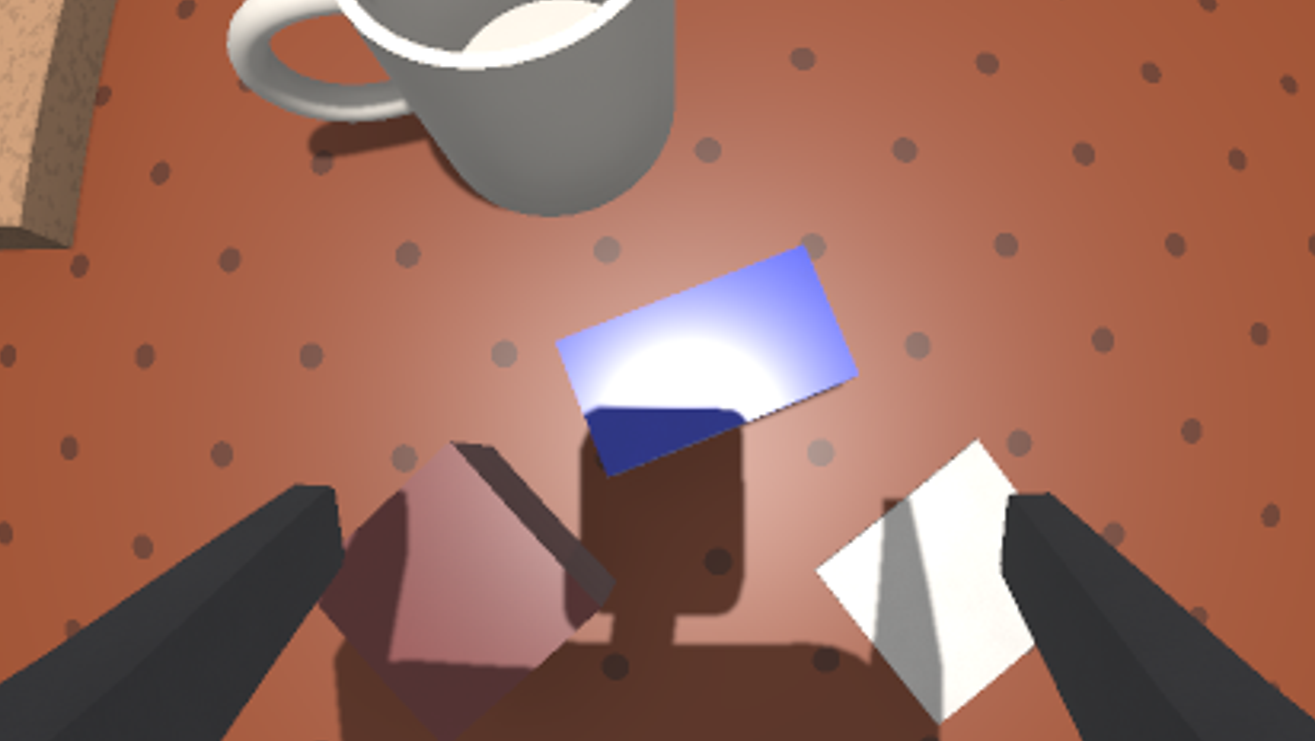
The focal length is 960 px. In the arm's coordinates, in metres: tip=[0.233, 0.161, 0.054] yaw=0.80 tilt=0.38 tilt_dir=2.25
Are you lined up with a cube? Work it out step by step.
Cube: at (461, 586)
Where the gripper would land: (671, 507)
Gap right in the image ≈ -0.045 m
Gap up in the image ≈ -0.016 m
Image right, in the arm's axes = (cos(yaw), sin(yaw)) = (cos(0.80), sin(0.80)) = (0.697, 0.717)
Image up, in the arm's axes = (-sin(yaw), cos(yaw)) = (-0.717, 0.697)
Move = gap right · image right + gap up · image up = -0.045 · (0.697, 0.717) + (-0.016) · (-0.717, 0.697) = (-0.020, -0.043) m
Target = tip + move = (0.233, 0.161) + (-0.020, -0.043) = (0.213, 0.118) m
Length of the move = √((-0.020)² + (-0.043)²) = 0.047 m
Lined up (within 0.02 m)? 0.047 ≥ 0.02, so no
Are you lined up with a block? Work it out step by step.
Block: at (706, 359)
Where the gripper would land: (671, 507)
Gap right in the image ≈ 0.009 m
Gap up in the image ≈ 0.037 m
Image right, in the arm's axes = (cos(yaw), sin(yaw)) = (cos(0.80), sin(0.80)) = (0.697, 0.717)
Image up, in the arm's axes = (-sin(yaw), cos(yaw)) = (-0.717, 0.697)
Move = gap right · image right + gap up · image up = 0.009 · (0.697, 0.717) + 0.037 · (-0.717, 0.697) = (-0.020, 0.032) m
Target = tip + move = (0.233, 0.161) + (-0.020, 0.032) = (0.213, 0.193) m
Length of the move = √((-0.020)² + 0.032²) = 0.038 m
Lined up (within 0.02 m)? 0.038 ≥ 0.02, so no
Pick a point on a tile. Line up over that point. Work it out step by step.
Tile: at (936, 586)
Where the gripper would land: (671, 507)
Gap right in the image ≈ 0.071 m
Gap up in the image ≈ -0.022 m
Image right, in the arm's axes = (cos(yaw), sin(yaw)) = (cos(0.80), sin(0.80)) = (0.697, 0.717)
Image up, in the arm's axes = (-sin(yaw), cos(yaw)) = (-0.717, 0.697)
Move = gap right · image right + gap up · image up = 0.071 · (0.697, 0.717) + (-0.022) · (-0.717, 0.697) = (0.065, 0.036) m
Target = tip + move = (0.233, 0.161) + (0.065, 0.036) = (0.298, 0.197) m
Length of the move = √(0.065² + 0.036²) = 0.074 m
Lined up to begin with (within 0.02 m)? 0.074 ≥ 0.02, so no
